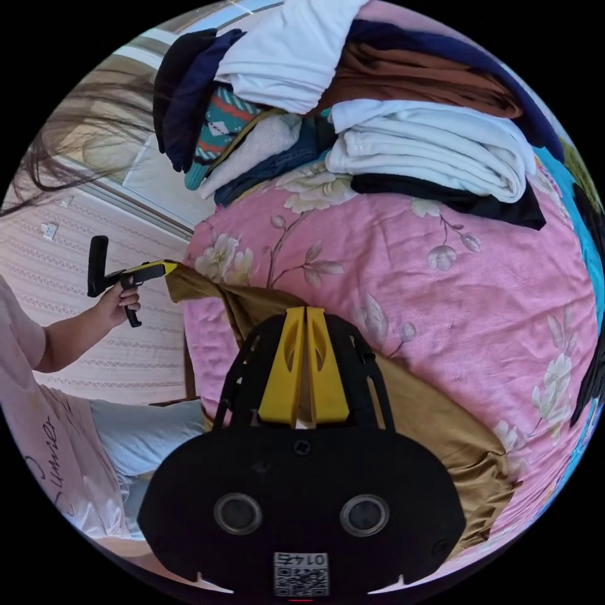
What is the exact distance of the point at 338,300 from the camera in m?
0.203

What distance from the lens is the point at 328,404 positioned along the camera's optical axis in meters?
0.062

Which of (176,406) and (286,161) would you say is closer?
(286,161)

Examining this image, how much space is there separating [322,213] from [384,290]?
145mm

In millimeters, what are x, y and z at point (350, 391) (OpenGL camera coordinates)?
(19, -34, -66)

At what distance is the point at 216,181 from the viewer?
32.9 centimetres

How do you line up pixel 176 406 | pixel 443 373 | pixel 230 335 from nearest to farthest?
pixel 443 373 → pixel 230 335 → pixel 176 406

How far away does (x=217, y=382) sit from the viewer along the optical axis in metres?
0.285

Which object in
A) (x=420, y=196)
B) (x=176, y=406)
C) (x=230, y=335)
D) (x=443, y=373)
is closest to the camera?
(x=443, y=373)

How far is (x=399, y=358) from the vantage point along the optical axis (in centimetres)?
16.3

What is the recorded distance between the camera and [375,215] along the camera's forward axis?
20.3cm

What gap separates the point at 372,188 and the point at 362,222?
0.183 ft

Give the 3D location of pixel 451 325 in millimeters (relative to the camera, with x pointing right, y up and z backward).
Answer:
(151, -18, -143)

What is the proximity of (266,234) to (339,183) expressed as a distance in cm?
14.4

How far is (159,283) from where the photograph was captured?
3.437 feet

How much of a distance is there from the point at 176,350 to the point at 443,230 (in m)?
1.478

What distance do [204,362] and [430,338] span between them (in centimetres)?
37.3

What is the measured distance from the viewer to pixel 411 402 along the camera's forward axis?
0.476ft

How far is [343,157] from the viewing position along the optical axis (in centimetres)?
17.9

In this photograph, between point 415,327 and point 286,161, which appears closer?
point 415,327

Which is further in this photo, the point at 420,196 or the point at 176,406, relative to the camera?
the point at 176,406

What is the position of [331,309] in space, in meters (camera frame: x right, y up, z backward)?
(0.031, -0.001, -0.206)

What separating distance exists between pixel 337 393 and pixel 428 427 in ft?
0.528
